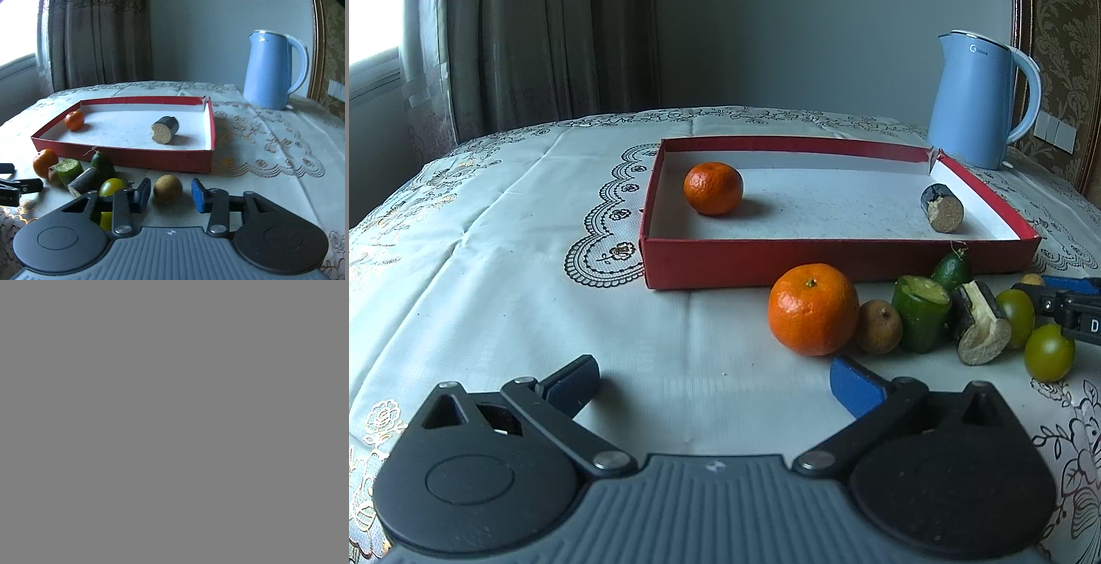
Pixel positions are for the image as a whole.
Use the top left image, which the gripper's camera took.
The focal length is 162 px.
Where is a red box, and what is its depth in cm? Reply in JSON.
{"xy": [121, 159], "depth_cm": 19.4}
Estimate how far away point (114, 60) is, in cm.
94.7
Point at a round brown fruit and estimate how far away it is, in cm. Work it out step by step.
Location: (168, 188)
Edge pixels: (167, 174), (168, 203)
Span in the image = sqrt((168 - 167)^2 + (203 - 174)^2) = 29 px
Real span: about 2.9 cm
Depth = focal length * real span / span in the image = 162 * 2.9 / 29 = 16.2 cm
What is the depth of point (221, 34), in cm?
89.4
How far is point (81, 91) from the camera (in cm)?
58.1
